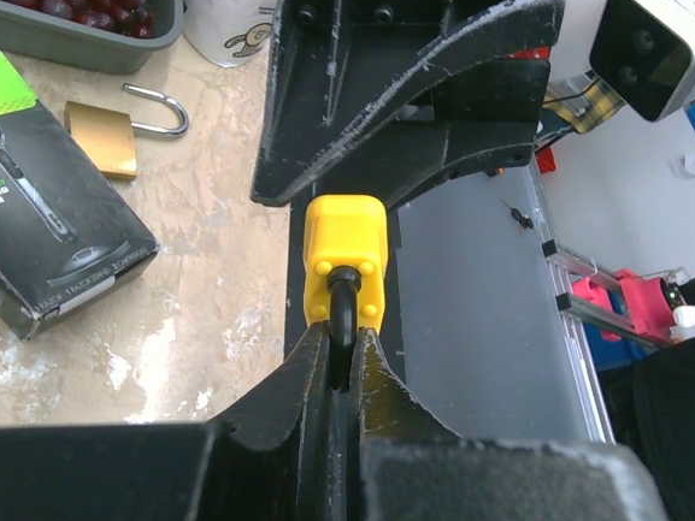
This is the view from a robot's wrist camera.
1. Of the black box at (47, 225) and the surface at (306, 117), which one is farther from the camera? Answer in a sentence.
As for the surface at (306, 117) and the black box at (47, 225), the farther away is the black box at (47, 225).
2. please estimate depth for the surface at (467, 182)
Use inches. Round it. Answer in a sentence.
The depth of the surface at (467, 182) is 32 inches.
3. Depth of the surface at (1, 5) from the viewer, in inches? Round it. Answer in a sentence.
In camera coordinates, the surface at (1, 5) has a depth of 14 inches.
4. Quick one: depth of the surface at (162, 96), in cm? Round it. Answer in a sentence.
The estimated depth of the surface at (162, 96) from the camera is 48 centimeters.
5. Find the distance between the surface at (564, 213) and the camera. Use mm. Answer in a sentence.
In this image, the depth of the surface at (564, 213) is roughly 2662 millimeters.
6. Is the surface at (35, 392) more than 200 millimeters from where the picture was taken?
yes
